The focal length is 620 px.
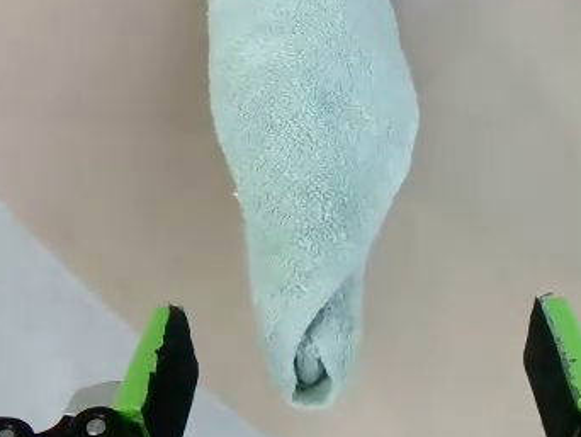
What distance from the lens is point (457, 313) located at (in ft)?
1.246

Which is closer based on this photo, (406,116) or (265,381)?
(406,116)

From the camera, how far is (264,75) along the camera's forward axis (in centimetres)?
18.6

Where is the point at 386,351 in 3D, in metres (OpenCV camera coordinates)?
(0.061, 0.087, 0.393)

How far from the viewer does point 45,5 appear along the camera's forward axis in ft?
1.017

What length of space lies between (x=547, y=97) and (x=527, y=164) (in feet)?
0.134

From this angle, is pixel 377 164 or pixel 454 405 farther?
pixel 454 405

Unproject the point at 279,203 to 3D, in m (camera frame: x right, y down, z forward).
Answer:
(-0.003, -0.004, 0.167)

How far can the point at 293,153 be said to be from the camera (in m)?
0.174

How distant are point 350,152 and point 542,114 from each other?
0.636ft

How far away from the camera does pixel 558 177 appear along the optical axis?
13.45 inches

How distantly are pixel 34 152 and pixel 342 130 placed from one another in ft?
0.764

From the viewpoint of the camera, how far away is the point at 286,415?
0.416 metres

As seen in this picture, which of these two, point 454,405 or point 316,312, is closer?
point 316,312

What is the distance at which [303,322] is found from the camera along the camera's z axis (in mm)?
153

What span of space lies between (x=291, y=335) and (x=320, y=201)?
3.8 centimetres

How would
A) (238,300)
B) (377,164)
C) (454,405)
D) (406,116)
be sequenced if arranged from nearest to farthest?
(377,164) < (406,116) < (238,300) < (454,405)

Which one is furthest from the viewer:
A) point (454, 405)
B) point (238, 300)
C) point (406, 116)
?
point (454, 405)

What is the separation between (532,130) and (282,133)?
20.9 cm

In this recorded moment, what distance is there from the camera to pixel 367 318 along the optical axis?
1.258 ft

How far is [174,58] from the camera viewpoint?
320 mm

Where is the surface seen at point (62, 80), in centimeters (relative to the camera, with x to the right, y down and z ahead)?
(-13.1, -7.5, 32.7)

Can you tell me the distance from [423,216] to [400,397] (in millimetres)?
136
